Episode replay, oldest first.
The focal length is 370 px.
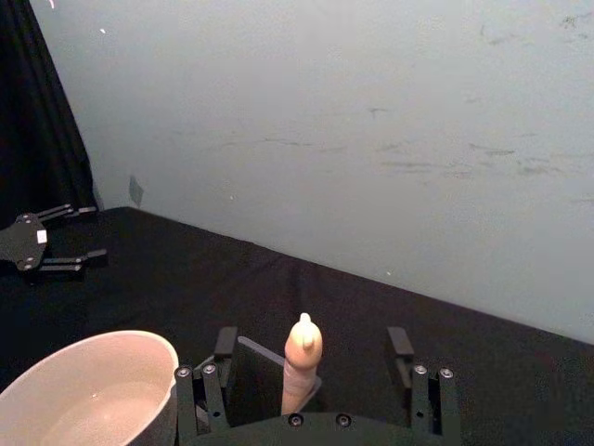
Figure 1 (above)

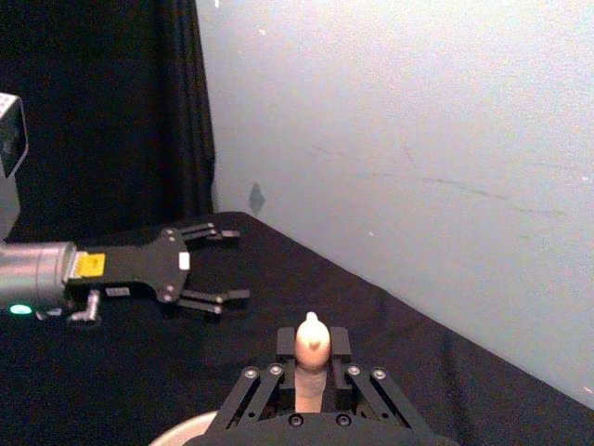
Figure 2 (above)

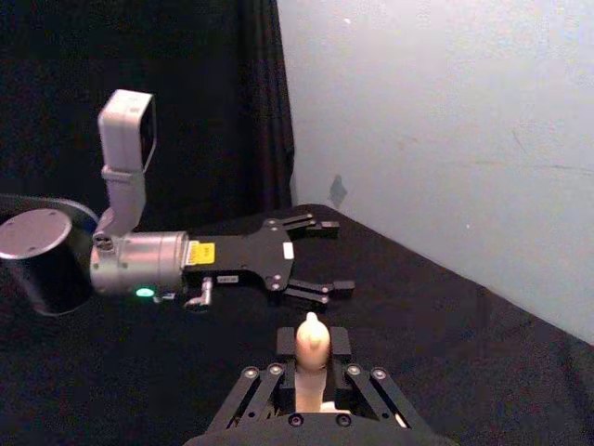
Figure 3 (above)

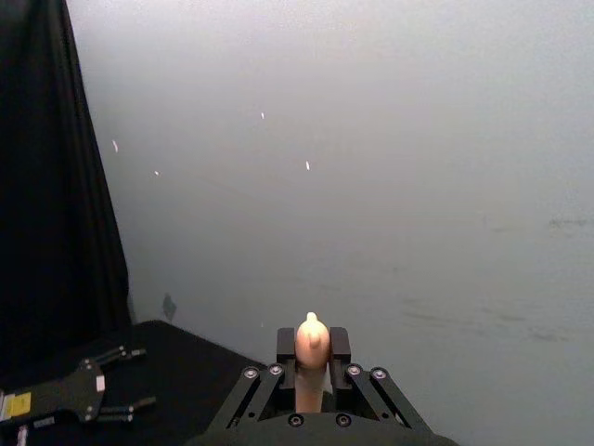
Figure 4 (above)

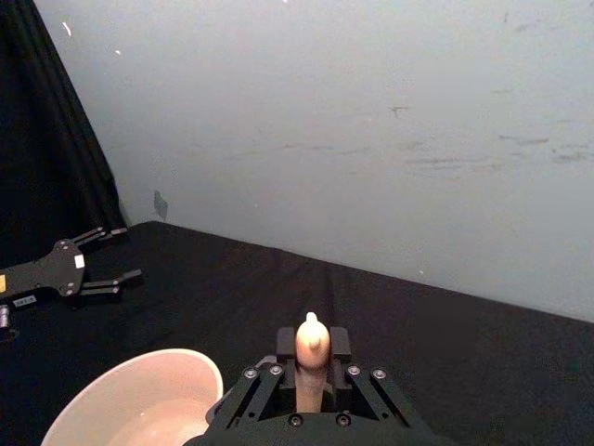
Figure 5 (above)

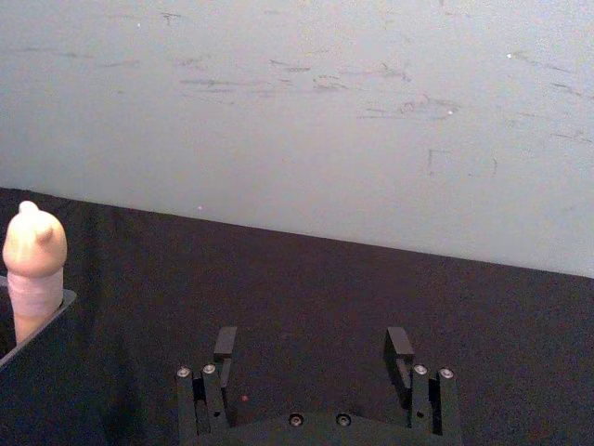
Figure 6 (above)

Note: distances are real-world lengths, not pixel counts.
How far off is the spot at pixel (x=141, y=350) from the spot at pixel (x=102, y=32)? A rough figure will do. about 32 cm
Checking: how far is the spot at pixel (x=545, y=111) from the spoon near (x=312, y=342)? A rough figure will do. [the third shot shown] about 38 cm
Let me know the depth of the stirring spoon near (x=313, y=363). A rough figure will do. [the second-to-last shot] about 15 cm
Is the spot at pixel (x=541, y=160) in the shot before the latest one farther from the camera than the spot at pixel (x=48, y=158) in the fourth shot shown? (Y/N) N
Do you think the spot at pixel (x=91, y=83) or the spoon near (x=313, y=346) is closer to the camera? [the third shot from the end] the spoon near (x=313, y=346)
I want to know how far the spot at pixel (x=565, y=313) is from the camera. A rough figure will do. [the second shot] about 35 cm
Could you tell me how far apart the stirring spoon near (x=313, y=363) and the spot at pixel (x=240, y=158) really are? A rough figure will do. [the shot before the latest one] about 49 cm
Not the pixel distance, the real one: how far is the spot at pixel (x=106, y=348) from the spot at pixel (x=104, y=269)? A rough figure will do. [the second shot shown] about 15 cm
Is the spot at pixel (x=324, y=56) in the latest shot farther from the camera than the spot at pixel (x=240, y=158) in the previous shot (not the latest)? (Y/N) N
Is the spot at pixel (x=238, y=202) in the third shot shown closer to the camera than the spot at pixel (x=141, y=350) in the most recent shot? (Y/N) N
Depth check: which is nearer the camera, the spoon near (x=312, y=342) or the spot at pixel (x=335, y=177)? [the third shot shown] the spoon near (x=312, y=342)
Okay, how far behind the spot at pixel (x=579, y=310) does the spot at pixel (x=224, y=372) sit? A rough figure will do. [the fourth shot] about 32 cm
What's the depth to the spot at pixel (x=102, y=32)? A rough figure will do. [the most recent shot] about 37 cm
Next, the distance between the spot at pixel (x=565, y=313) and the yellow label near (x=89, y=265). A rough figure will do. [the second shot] about 44 cm
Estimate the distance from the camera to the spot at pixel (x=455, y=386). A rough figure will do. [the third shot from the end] about 44 cm
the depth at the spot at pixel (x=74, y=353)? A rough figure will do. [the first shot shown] about 31 cm
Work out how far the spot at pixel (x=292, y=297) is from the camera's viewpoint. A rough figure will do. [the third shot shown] about 31 cm
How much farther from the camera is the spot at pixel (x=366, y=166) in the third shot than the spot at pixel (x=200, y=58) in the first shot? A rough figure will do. 13 cm
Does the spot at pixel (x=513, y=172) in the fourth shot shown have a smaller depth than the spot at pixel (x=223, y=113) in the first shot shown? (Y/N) Y
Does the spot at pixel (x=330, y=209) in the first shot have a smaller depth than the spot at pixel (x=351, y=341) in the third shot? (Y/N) N
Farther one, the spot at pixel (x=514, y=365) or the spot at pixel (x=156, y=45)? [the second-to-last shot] the spot at pixel (x=156, y=45)
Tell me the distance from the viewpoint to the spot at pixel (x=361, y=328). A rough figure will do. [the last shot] about 31 cm
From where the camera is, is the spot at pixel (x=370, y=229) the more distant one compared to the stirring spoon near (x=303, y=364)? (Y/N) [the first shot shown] Y
